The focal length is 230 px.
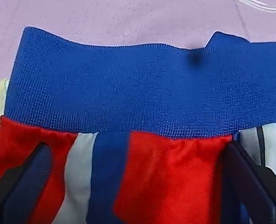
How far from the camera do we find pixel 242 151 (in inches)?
3.85

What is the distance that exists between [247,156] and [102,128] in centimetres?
6.9

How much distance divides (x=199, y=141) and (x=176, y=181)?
0.023m

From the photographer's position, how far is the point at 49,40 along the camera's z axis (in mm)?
112

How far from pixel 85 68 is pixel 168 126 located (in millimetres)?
51

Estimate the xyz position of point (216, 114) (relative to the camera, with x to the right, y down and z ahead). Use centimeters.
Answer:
(3.9, 0.2, 11.1)

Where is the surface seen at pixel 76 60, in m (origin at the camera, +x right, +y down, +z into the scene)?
(-0.032, -0.026, 0.115)

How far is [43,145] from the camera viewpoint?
0.331 feet

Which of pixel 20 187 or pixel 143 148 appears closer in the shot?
pixel 20 187

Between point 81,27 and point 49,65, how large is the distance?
74 millimetres

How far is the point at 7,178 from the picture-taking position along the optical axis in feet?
0.263

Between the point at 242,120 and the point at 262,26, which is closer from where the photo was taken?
the point at 242,120

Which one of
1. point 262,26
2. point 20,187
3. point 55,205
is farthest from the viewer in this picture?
point 262,26

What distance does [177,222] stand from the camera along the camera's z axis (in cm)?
9.7

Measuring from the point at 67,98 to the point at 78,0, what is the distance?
0.121 metres

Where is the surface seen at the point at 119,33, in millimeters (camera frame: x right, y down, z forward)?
(-14, -61, 172)

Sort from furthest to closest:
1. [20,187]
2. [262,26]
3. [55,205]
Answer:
[262,26]
[55,205]
[20,187]

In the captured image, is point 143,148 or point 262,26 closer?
point 143,148

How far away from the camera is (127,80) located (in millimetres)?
114

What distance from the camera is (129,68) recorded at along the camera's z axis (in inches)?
4.57

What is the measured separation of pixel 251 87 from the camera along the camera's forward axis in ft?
0.364

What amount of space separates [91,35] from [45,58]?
6.7cm

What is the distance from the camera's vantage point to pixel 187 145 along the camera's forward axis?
109mm
